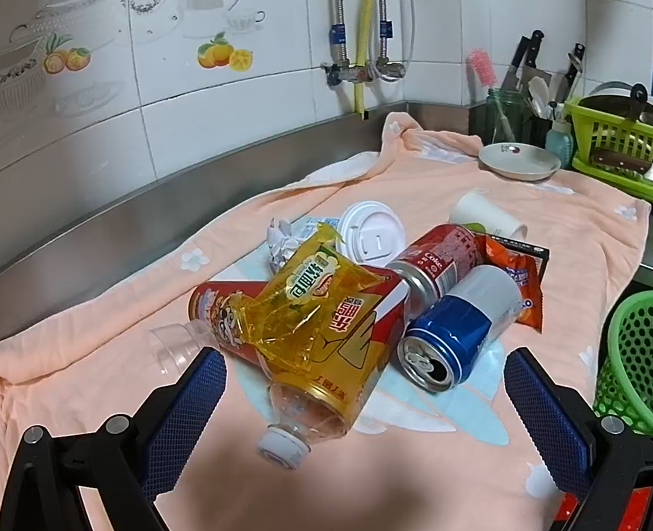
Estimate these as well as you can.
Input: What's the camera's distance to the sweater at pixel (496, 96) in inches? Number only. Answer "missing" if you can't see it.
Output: missing
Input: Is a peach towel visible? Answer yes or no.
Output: Yes
